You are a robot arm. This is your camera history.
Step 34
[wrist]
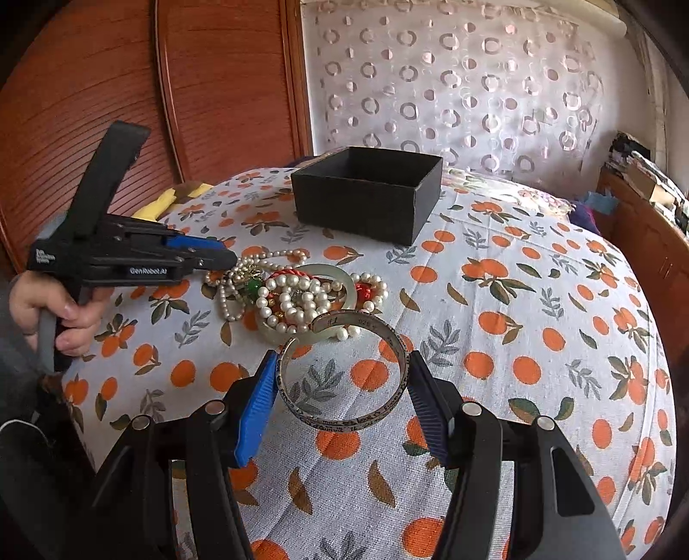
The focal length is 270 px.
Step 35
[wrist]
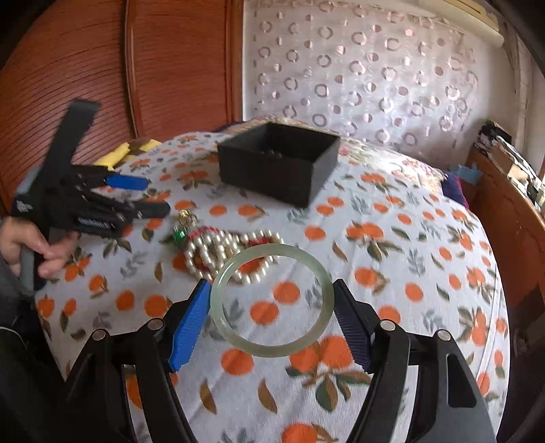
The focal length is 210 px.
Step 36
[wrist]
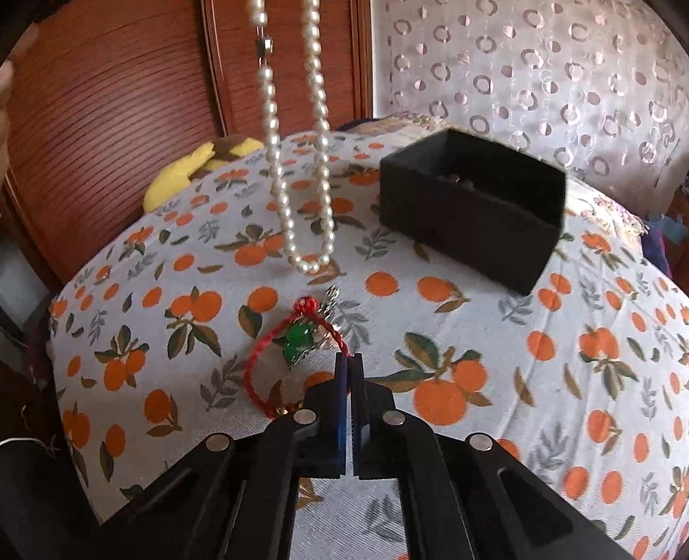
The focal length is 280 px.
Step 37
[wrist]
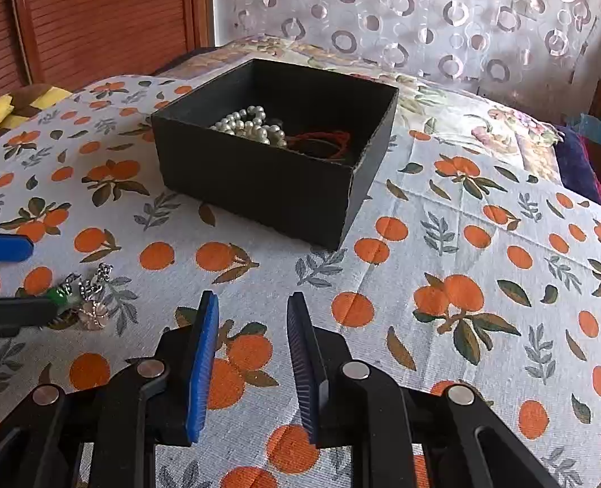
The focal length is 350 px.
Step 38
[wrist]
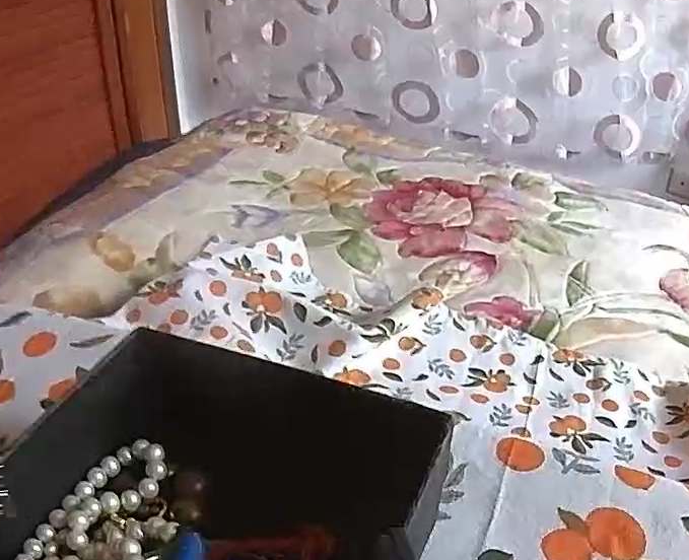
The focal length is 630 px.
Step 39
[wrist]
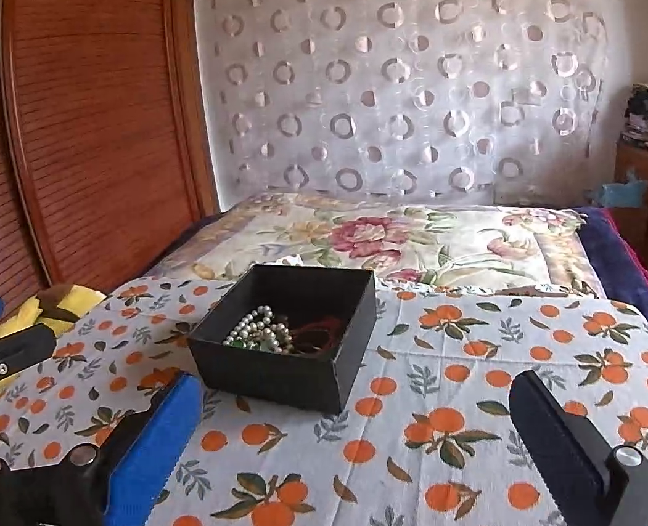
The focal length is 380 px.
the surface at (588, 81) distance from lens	1.506m
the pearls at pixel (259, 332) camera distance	0.335m
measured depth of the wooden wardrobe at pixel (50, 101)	0.749m
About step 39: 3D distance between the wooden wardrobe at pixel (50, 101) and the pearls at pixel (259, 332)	0.935m
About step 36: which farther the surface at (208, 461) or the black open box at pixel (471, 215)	the black open box at pixel (471, 215)
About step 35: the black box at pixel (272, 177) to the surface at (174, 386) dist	0.218m
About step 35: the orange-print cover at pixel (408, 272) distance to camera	0.171m
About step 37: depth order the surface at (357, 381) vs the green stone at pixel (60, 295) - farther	the green stone at pixel (60, 295)
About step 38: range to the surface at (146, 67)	2.057m
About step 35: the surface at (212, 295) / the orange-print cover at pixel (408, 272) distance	0.178m
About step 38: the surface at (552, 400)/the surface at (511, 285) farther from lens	the surface at (511, 285)
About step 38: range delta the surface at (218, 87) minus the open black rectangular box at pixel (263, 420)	1.995m
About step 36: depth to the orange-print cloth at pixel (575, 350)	0.127m
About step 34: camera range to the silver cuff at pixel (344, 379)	0.143m
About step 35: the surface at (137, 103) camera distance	0.657m
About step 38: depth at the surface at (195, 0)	2.061m
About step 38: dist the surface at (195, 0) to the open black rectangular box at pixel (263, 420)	2.189m
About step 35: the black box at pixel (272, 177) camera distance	0.229m
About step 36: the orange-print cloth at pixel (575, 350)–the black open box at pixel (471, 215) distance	0.112m
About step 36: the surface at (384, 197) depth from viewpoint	0.196m
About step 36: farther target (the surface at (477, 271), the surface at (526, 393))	the surface at (477, 271)
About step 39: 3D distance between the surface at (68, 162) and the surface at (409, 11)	1.762m
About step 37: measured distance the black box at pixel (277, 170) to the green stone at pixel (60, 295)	0.130m
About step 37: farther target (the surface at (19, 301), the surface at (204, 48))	the surface at (204, 48)
